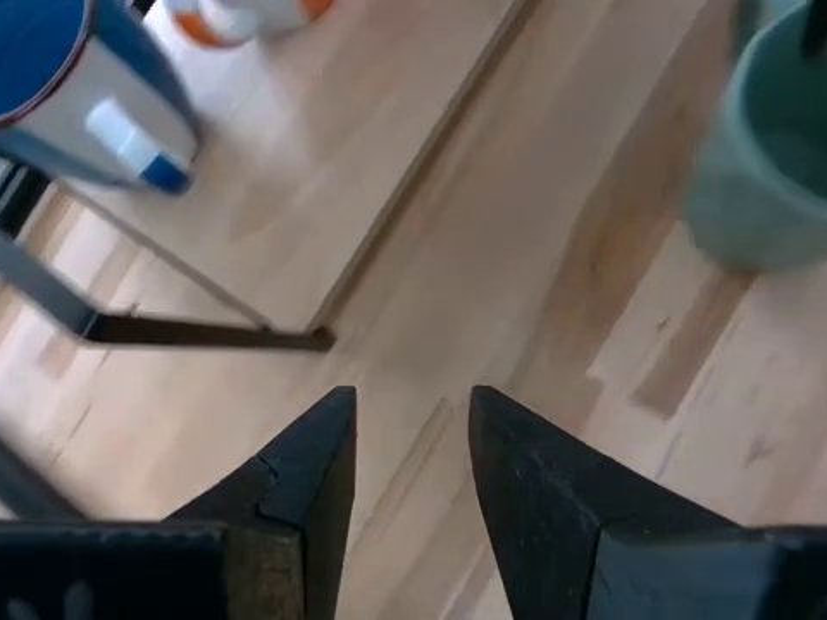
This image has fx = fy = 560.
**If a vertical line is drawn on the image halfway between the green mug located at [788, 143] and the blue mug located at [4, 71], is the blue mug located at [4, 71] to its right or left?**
left

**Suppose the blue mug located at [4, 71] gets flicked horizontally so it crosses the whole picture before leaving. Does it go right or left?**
right

